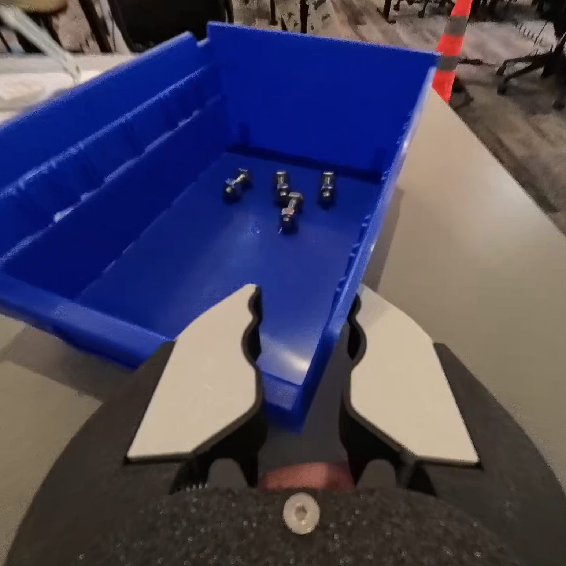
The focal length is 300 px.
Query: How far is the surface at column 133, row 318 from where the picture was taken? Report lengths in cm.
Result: Roughly 21.9 cm.
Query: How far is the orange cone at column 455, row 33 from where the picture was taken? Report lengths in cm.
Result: Roughly 128.8 cm.
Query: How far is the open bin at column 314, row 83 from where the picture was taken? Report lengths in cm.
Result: Roughly 29.0 cm.
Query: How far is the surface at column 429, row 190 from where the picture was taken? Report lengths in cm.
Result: Roughly 30.2 cm.
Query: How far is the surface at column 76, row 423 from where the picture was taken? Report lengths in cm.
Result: Roughly 17.5 cm.
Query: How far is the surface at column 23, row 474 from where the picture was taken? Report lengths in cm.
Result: Roughly 16.0 cm.
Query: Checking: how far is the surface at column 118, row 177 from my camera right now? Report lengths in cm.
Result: Roughly 24.6 cm.
